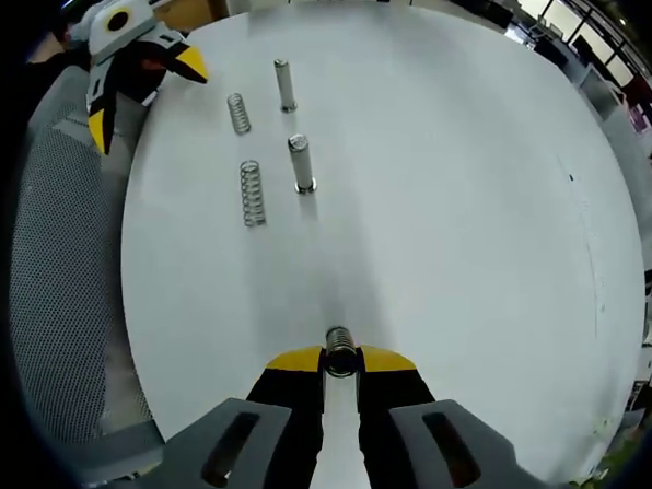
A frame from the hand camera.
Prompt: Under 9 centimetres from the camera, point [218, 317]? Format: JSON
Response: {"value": false}

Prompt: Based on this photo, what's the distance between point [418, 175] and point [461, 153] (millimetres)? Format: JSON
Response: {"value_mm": 61}

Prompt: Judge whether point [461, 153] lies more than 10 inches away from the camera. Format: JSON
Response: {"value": false}

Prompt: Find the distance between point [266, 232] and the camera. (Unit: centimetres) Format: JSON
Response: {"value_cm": 16.4}

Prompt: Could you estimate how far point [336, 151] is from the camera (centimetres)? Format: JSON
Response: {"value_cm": 18.0}

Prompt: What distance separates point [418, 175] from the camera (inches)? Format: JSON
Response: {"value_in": 6.9}

